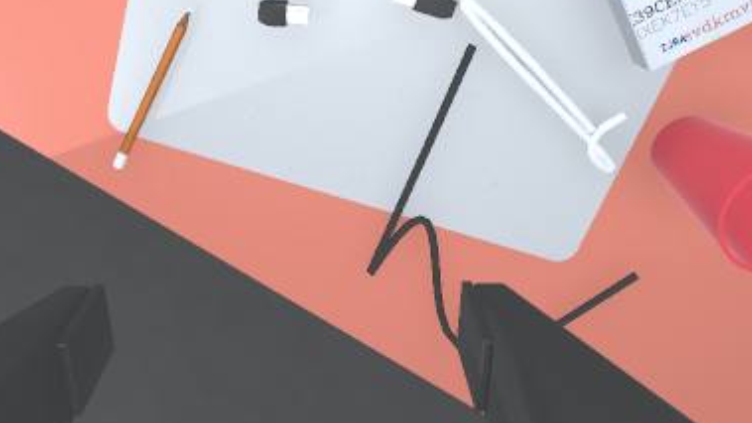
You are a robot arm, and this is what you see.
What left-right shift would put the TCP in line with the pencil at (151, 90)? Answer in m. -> Left 0.117 m
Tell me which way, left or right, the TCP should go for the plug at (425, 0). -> Right
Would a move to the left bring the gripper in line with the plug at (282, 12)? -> Yes
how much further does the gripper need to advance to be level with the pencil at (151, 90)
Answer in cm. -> ~30.2 cm
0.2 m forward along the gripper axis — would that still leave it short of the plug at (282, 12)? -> Yes
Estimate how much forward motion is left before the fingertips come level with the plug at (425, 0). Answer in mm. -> ~289 mm
